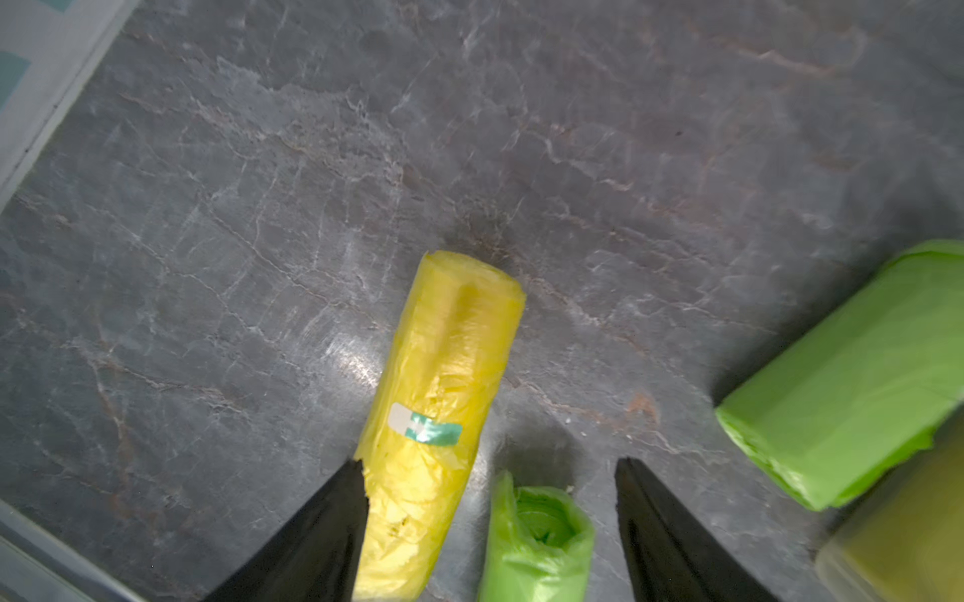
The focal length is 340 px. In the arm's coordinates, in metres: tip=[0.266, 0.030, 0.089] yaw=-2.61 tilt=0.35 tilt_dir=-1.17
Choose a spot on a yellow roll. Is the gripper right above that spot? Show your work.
Yellow roll: at (467, 302)
Going straight down, the gripper lands at: (481, 413)
Error right in the image ≈ -0.005 m
Error up in the image ≈ 0.043 m
Image right, in the arm's axes = (cos(yaw), sin(yaw)) = (cos(-2.61), sin(-2.61)) = (-0.862, -0.507)
Image up, in the arm's axes = (-sin(yaw), cos(yaw)) = (0.507, -0.862)
Move = error right * image right + error up * image up = -0.005 * (-0.862, -0.507) + 0.043 * (0.507, -0.862) = (0.026, -0.035) m
Goal = tip + move = (0.266, 0.030) + (0.026, -0.035) = (0.292, -0.005) m
Length of the move = sqrt(0.026^2 + (-0.035)^2) = 0.044 m
Lined up (within 0.02 m)? 0.044 >= 0.02, so no
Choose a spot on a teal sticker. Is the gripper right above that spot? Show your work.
Teal sticker: at (413, 425)
Going straight down, the gripper lands at: (481, 413)
Error right in the image ≈ -0.027 m
Error up in the image ≈ -0.002 m
Image right, in the arm's axes = (cos(yaw), sin(yaw)) = (cos(-2.61), sin(-2.61)) = (-0.862, -0.507)
Image up, in the arm's axes = (-sin(yaw), cos(yaw)) = (0.507, -0.862)
Move = error right * image right + error up * image up = -0.027 * (-0.862, -0.507) + (-0.002) * (0.507, -0.862) = (0.022, 0.015) m
Goal = tip + move = (0.266, 0.030) + (0.022, 0.015) = (0.288, 0.045) m
Length of the move = sqrt(0.022^2 + 0.015^2) = 0.027 m
Lined up (within 0.02 m)? 0.027 >= 0.02, so no
